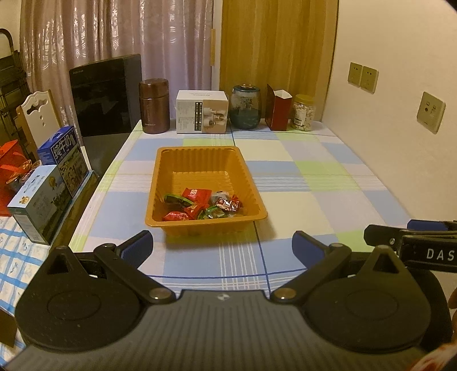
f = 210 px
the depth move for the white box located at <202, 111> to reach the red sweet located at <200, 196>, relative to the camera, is closer
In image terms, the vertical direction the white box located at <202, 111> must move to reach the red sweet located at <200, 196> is down.
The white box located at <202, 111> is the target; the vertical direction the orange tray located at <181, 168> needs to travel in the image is up.
